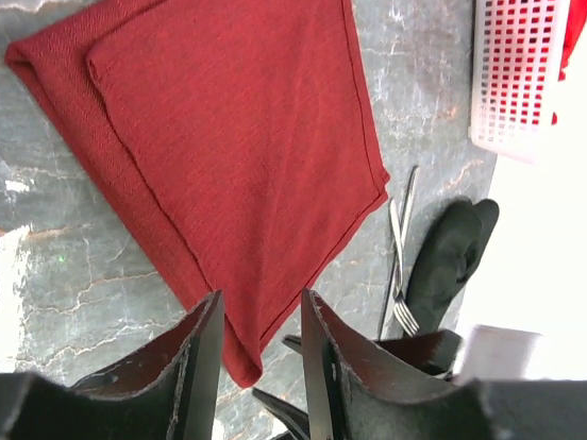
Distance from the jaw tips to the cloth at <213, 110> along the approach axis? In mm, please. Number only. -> 137
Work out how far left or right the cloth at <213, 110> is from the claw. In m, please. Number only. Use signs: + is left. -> 0.03
